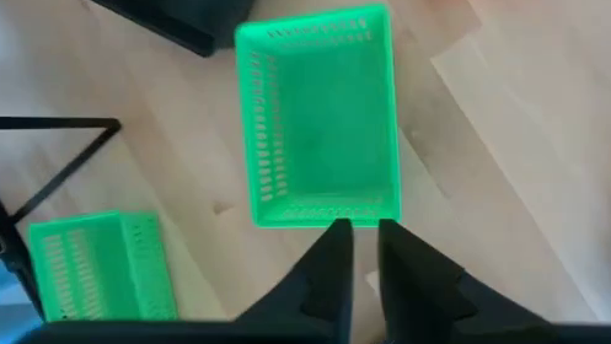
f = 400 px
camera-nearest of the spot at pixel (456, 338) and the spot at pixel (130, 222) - The spot at pixel (456, 338).
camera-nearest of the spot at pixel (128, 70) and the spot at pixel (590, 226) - The spot at pixel (590, 226).
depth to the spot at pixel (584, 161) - 280 mm.
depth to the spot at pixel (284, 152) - 343 mm.
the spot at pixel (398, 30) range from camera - 308 mm.
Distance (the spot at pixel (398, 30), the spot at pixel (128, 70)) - 258 mm.
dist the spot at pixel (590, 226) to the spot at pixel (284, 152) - 245 mm.
